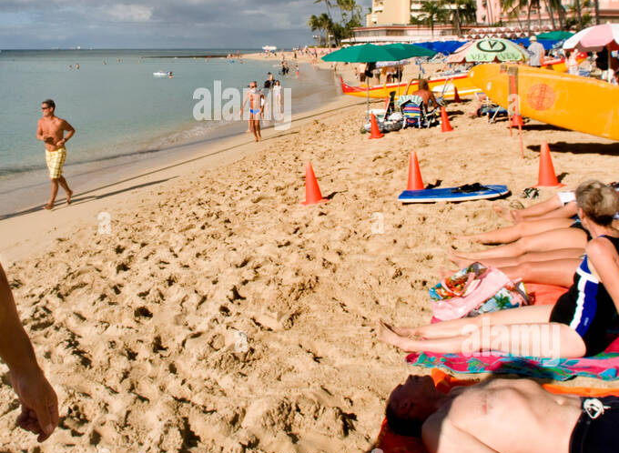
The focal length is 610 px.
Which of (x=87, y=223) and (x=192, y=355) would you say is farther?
(x=87, y=223)

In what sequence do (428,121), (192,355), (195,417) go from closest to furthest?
1. (195,417)
2. (192,355)
3. (428,121)

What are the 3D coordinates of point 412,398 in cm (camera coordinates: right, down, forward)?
(55, 92, 358)

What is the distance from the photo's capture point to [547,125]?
1337 centimetres

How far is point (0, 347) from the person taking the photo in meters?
2.06

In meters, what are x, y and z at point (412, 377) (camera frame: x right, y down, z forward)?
(0.56, 0.84, 3.68)

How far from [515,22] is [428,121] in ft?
183

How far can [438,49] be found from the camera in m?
25.2

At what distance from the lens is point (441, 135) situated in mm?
13875

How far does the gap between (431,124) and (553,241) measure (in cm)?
998

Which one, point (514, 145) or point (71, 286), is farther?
point (514, 145)

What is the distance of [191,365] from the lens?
179 inches

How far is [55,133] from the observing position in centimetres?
967

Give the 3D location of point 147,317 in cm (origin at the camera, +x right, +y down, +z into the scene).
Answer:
(-141, 78, 533)

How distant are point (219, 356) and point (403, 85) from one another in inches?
744

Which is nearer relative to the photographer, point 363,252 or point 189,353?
point 189,353

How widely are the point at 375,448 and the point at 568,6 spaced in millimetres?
66489

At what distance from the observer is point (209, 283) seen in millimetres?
6043

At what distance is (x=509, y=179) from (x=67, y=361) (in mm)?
6772

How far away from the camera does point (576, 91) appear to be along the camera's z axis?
33.9 ft

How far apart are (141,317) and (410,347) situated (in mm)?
2281

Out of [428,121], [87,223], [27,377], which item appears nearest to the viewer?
[27,377]

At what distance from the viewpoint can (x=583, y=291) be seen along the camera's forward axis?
4.43 meters
